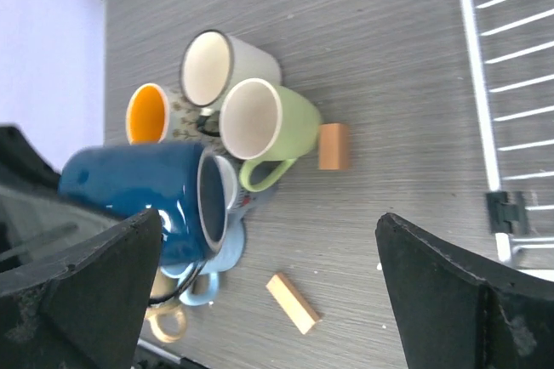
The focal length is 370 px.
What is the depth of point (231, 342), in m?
0.520
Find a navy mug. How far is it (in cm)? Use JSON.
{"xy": [125, 179], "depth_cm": 21.3}
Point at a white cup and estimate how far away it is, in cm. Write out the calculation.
Pixel: (223, 60)
Endpoints: (185, 95), (256, 47)
Apparent span = √((256 − 185)² + (95 − 47)²) = 86 px
True span ≈ 10.2 cm
Distance from the camera = focal length × true span / apparent span = 370 × 10.2 / 86 = 43.9 cm
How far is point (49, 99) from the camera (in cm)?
74.4
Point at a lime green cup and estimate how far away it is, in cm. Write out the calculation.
Pixel: (263, 107)
Endpoints: (232, 154), (298, 94)
Apparent span = √((298 − 232)² + (154 − 94)²) = 89 px
True span ≈ 9.2 cm
Distance from the camera = focal length × true span / apparent span = 370 × 9.2 / 89 = 38.2 cm
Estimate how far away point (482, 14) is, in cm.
33.1
